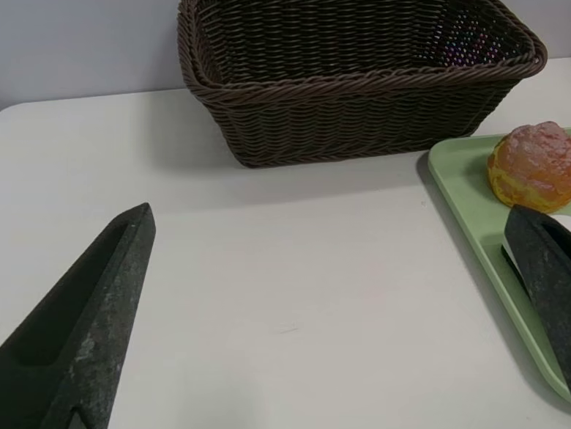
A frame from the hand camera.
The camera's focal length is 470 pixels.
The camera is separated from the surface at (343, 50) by 520 mm.
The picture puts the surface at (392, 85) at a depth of 352 mm.
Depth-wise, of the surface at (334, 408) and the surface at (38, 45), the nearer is the surface at (334, 408).
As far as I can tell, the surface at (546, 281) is 101 mm from the camera.
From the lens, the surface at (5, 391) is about 66 mm away.
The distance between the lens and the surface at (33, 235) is 383 mm.
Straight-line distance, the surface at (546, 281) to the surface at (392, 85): 275 mm.
